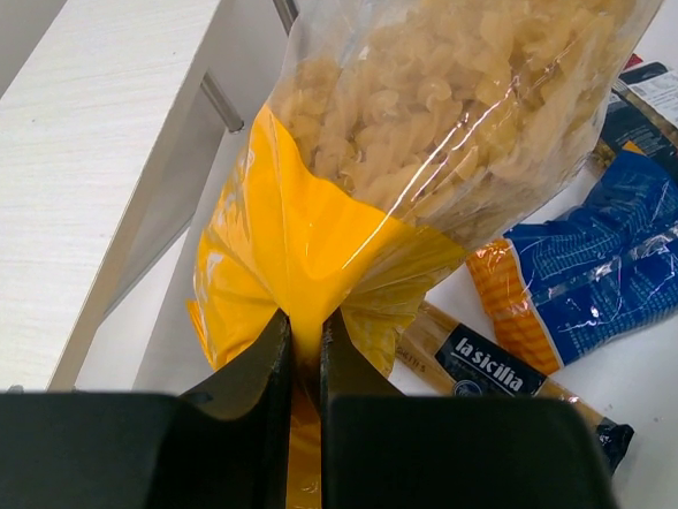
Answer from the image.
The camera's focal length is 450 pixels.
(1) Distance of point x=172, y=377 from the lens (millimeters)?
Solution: 533 millimeters
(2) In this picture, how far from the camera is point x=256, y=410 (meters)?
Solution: 0.066 meters
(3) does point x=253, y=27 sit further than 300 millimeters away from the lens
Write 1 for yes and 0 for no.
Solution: 1
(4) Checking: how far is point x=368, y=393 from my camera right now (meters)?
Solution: 0.077 meters
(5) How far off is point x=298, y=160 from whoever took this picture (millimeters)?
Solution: 127 millimeters
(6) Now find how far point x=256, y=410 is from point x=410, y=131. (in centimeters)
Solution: 8.1 centimeters
